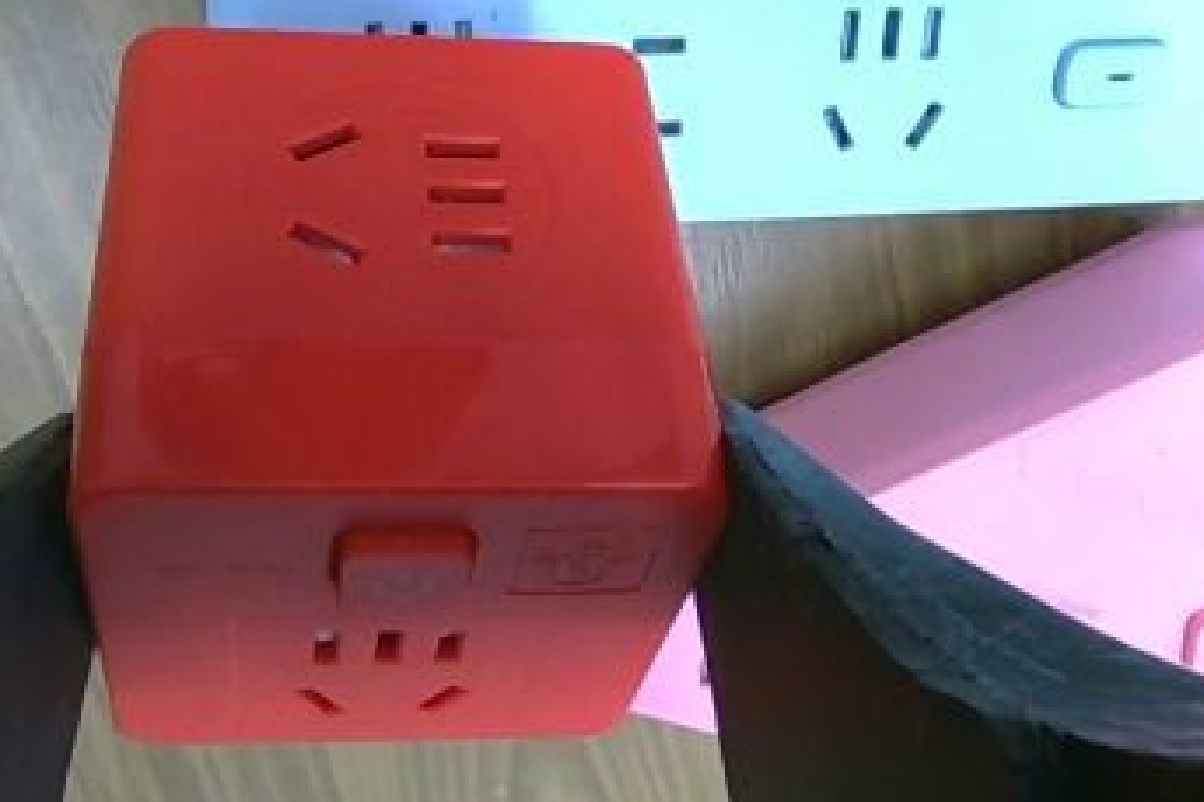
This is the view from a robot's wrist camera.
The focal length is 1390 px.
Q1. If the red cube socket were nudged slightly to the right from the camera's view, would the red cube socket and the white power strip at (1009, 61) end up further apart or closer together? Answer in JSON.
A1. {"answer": "closer together"}

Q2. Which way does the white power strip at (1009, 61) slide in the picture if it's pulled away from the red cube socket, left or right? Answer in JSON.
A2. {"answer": "right"}

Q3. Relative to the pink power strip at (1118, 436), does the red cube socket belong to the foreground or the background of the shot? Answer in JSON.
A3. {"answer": "the foreground"}

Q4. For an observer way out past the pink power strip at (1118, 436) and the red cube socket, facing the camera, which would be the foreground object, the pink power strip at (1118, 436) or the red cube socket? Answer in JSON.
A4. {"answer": "the pink power strip"}

